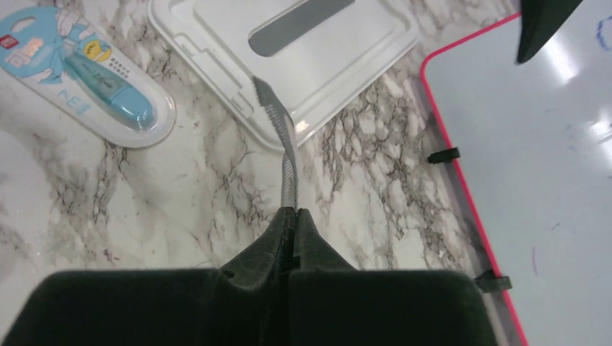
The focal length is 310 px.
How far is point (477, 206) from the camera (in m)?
0.355
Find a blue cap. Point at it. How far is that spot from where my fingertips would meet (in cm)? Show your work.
Where the fingertips would meet: pixel (296, 214), depth: about 14.9 cm
Blue cap: pixel (130, 104), depth: about 27.4 cm
Forward = object depth - fingertip depth = 27.4 - 14.9 = 12.5 cm
Right of the fingertips: about -15.1 cm
Down from the fingertips: about -8.1 cm
Distance = sqrt(forward^2 + right^2 + down^2) = sqrt(12.5^2 + (-15.1)^2 + (-8.1)^2) = 21.2 cm
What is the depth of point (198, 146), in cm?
30.3
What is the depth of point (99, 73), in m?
0.272
